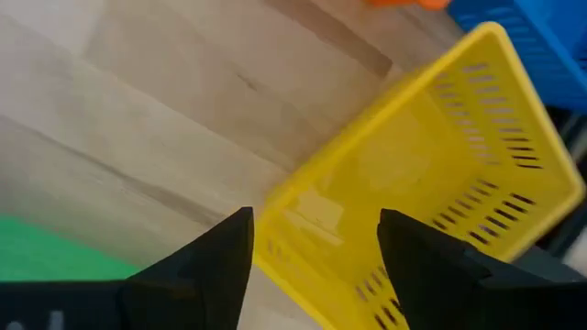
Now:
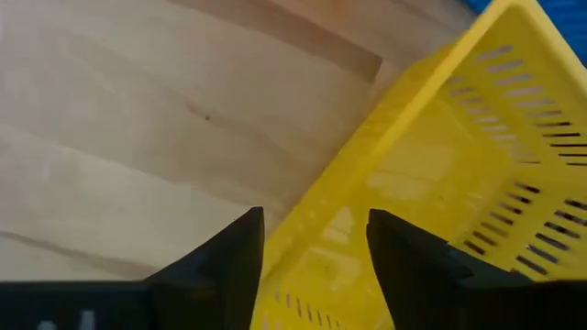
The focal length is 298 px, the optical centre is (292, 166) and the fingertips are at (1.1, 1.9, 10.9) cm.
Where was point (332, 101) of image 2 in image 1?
[349, 88]
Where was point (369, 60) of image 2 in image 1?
[383, 62]
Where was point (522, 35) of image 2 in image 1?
[495, 55]
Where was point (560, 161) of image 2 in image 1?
[515, 163]
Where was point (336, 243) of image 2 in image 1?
[321, 204]
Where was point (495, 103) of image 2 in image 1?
[475, 107]
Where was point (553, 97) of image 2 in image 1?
[513, 108]
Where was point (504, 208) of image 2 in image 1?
[467, 197]
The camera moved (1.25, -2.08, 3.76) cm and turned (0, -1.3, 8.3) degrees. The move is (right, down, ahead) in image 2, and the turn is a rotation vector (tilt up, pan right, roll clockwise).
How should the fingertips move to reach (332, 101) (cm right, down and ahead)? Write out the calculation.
Same point in image 1: (349, 88)
Lens distortion: small
Without the rotation = (349, 88) rotated by (0, 1.3, -8.3) degrees = (344, 80)
Shift in y = 80 - 101 = -21 px
Pixels from centre = 80 - 166 = -86 px
Depth = (focal length * move down - pixels from centre * move ahead) / shift = (298 * (-2.08) - (-86) * 3.76) / (-21) = (-619.84 - (-323.36)) / (-21) = -296.48 / (-21) = 14.1 cm
Right of the camera = (x - centre x) * depth / focal length = (332 - 292) * 14.1 / 298 = 1.9 cm
Down from the camera = (y - centre y) * depth / focal length = (101 - 166) * 14.1 / 298 = -3.1 cm
Offset = (right, down, depth) - fingertips = (1.9, -3.1, 14.1) - (1.1, 1.9, 10.9) = (0.8, -5.0, 3.2) cm
Between the fingers? no
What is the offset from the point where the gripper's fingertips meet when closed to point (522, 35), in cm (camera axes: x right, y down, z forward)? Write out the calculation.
Same point in image 1: (495, 55)
Lens distortion: small
Without the rotation = (495, 55) rotated by (0, 1.3, -8.3) degrees = (486, 24)
Shift in x = 486 - 522 = -36 px
Pixels from centre = 486 - 292 = 194 px
Depth = (focal length * move right - pixels from centre * move ahead) / shift = (298 * 1.25 - 194 * 3.76) / (-36) = (372.5 - 729.44) / (-36) = -356.94 / (-36) = 9.9 cm
Right of the camera = (x - centre x) * depth / focal length = (522 - 292) * 9.9 / 298 = 7.6 cm
Down from the camera = (y - centre y) * depth / focal length = (35 - 166) * 9.9 / 298 = -4.4 cm
Offset = (right, down, depth) - fingertips = (7.6, -4.4, 9.9) - (1.1, 1.9, 10.9) = (6.5, -6.3, -1.0) cm
Between the fingers? no
